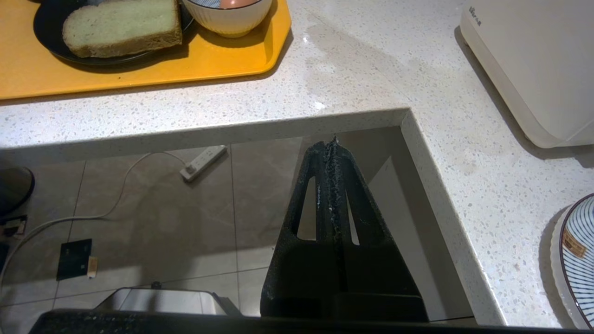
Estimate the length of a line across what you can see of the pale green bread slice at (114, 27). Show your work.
Actual size ~ 14.6 cm
Edge pixels: (62, 33), (179, 20)
Size in the image = sqrt((179 - 62)**2 + (33 - 20)**2) = 118 px
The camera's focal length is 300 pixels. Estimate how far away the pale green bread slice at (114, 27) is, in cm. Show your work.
Distance = focal length * actual size / size in the image = 300 * 14.6 / 118 = 37.1 cm
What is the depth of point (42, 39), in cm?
37.8
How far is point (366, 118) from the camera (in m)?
0.366
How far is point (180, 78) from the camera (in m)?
0.362
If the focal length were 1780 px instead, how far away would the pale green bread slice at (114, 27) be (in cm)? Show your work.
Distance = focal length * actual size / size in the image = 1780 * 14.6 / 118 = 220.2 cm
